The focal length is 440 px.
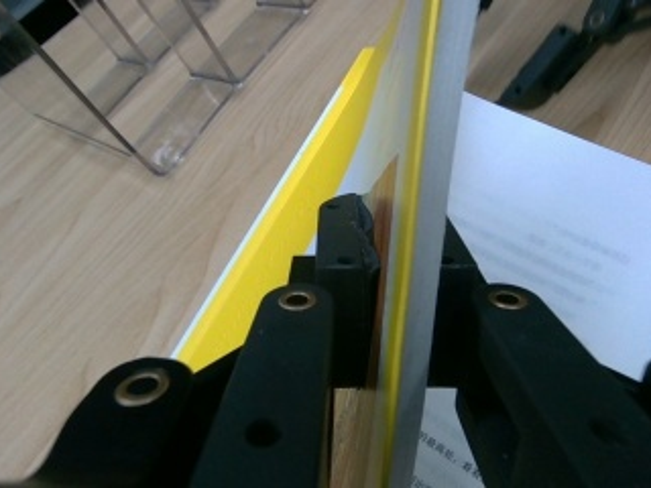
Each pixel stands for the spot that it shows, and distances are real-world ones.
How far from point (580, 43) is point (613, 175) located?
58 millimetres

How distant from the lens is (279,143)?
26.1 centimetres

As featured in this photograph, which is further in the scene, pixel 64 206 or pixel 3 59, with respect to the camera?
pixel 64 206

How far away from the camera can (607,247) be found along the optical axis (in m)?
0.16

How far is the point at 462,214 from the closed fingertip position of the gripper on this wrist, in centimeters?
6.9

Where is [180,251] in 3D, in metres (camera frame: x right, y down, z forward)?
(-0.078, 0.004, 0.242)

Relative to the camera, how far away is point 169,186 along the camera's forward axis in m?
0.27

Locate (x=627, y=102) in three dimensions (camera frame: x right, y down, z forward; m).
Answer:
(0.142, -0.067, 0.199)

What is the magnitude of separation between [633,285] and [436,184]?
0.12m

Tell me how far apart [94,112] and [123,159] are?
76 mm

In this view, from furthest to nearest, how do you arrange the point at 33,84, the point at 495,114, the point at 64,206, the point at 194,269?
the point at 64,206, the point at 33,84, the point at 194,269, the point at 495,114

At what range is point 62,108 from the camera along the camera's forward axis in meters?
0.27

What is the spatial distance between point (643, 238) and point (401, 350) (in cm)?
13.4

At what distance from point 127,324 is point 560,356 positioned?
0.709 ft

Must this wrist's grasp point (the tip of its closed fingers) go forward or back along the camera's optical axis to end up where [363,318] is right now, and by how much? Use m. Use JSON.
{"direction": "back", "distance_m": 0.027}

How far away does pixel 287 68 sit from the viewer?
296 mm

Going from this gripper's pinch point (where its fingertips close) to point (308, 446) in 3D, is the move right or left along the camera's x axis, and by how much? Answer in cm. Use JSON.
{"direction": "left", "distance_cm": 1.8}

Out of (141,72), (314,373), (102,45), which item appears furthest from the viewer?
(102,45)

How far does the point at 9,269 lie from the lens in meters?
0.28

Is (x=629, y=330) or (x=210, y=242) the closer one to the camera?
(x=629, y=330)

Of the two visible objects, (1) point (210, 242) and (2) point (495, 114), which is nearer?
(2) point (495, 114)

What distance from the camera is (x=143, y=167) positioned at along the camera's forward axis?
290mm

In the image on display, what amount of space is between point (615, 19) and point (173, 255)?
227mm

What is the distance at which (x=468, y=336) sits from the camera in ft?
0.26

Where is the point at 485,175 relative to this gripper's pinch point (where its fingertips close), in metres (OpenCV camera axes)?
(0.046, -0.028, 0.056)

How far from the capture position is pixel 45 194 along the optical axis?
1.015 ft

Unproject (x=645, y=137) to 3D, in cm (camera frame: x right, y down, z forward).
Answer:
(14.2, -4.7, 18.7)
